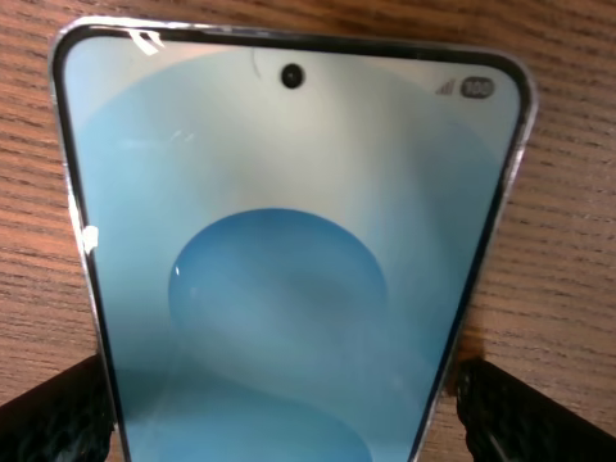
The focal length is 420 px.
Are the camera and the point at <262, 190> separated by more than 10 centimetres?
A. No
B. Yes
A
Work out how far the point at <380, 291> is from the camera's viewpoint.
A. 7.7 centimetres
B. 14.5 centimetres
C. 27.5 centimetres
A
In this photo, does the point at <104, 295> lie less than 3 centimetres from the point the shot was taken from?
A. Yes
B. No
B
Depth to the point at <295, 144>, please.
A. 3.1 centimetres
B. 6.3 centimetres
B
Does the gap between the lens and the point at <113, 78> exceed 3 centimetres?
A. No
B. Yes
B
